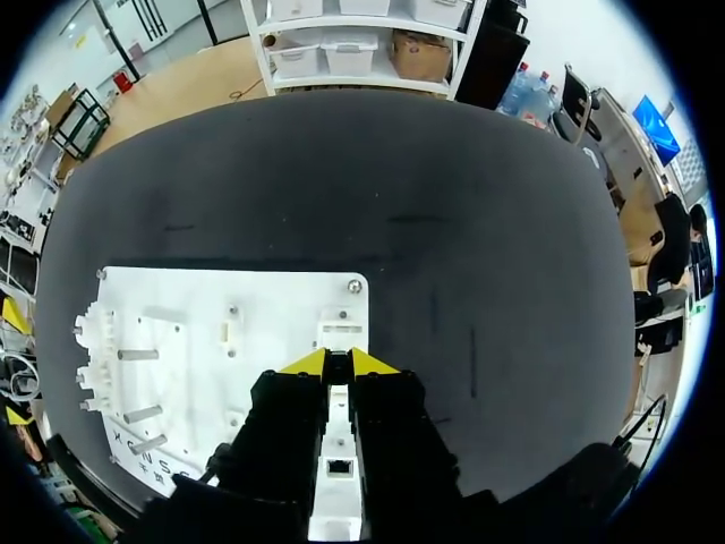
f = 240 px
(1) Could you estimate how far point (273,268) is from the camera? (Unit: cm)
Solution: 17.0 centimeters.
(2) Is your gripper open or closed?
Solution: My gripper looks closed, or very nearly so.
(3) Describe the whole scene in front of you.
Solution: A dark grey table fills most of the wide, fisheye view, with a white board carrying grey pegs and other fittings lying on its left side. A black gripper with yellow tips reaches in from the bottom. Around the table is a cluttered room with white shelves holding bins and a box, large bottles, and a desk with a blue screen.
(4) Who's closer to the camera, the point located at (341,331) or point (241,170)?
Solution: The point located at (341,331).
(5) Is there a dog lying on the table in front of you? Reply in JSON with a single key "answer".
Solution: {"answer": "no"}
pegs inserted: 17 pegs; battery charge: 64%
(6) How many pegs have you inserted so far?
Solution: 17 pegs
